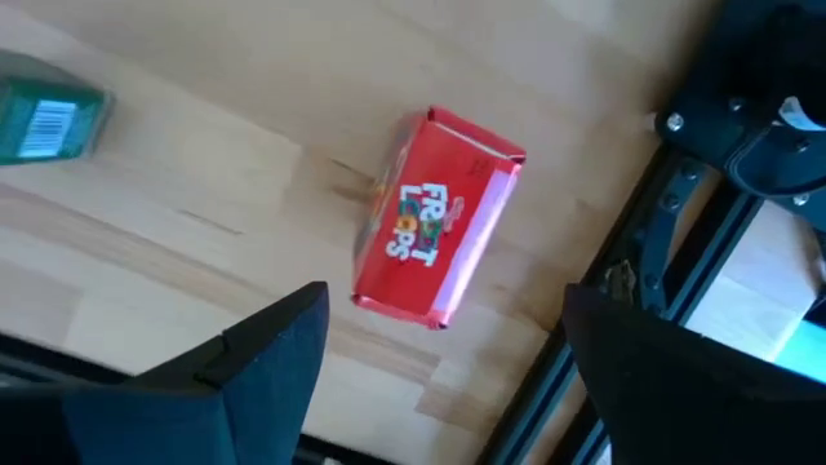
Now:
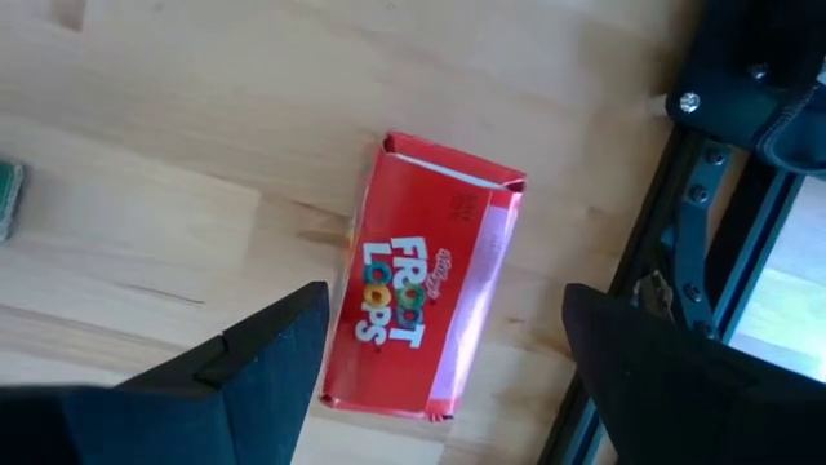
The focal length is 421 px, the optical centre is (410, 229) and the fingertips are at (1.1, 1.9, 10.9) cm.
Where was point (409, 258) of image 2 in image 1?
[434, 199]
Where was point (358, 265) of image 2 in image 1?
[394, 201]
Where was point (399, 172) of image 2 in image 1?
[435, 136]
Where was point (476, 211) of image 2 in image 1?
[487, 172]
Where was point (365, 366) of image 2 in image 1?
[390, 274]
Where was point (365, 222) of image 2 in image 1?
[404, 170]
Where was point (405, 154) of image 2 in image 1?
[442, 123]
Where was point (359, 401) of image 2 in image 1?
[381, 299]
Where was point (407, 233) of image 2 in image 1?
[435, 180]
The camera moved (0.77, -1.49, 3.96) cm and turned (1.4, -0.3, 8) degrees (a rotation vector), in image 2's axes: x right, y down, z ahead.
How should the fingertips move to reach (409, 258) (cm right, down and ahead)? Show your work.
Match in image 1: (434, 199)
Lens distortion: small
With the camera's turn undone = (434, 199) rotated by (-1.4, 0.3, -8) degrees = (432, 206)
Disparity in y = 206 − 258 = -52 px
Pixels from centre = 206 − 229 = -23 px
Depth = (focal length × move down − pixels from centre × move ahead) ÷ disparity = (421 × (-1.49) − (-23) × 3.96) ÷ (-52) = (-627.29 − (-91.08)) ÷ (-52) = -536.21 ÷ (-52) = 10.3 cm
Right of the camera = (x − centre x) × depth ÷ focal length = (409 − 410) × 10.3 ÷ 421 = 0.0 cm
Down from the camera = (y − centre y) × depth ÷ focal length = (258 − 229) × 10.3 ÷ 421 = 0.7 cm
Offset = (right, down, depth) − fingertips = (0.0, 0.7, 10.3) − (1.1, 1.9, 10.9) = (-1.1, -1.2, -0.6) cm
Would closing now pinch that exact spot? maybe
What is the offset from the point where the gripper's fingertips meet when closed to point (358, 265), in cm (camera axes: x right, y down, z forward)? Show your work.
Match in image 1: (394, 201)
Lens distortion: small
With the camera's turn undone = (394, 201) rotated by (-1.4, 0.3, -8) degrees = (393, 214)
Disparity in y = 214 − 265 = -51 px
Pixels from centre = 214 − 229 = -15 px
Depth = (focal length × move down − pixels from centre × move ahead) ÷ disparity = (421 × (-1.49) − (-15) × 3.96) ÷ (-51) = (-627.29 − (-59.4)) ÷ (-51) = -567.89 ÷ (-51) = 11.1 cm
Right of the camera = (x − centre x) × depth ÷ focal length = (358 − 410) × 11.1 ÷ 421 = -1.4 cm
Down from the camera = (y − centre y) × depth ÷ focal length = (265 − 229) × 11.1 ÷ 421 = 0.9 cm
Offset = (right, down, depth) − fingertips = (-1.4, 0.9, 11.1) − (1.1, 1.9, 10.9) = (-2.5, -1.0, 0.2) cm
Would closing now pinch that exact spot? maybe
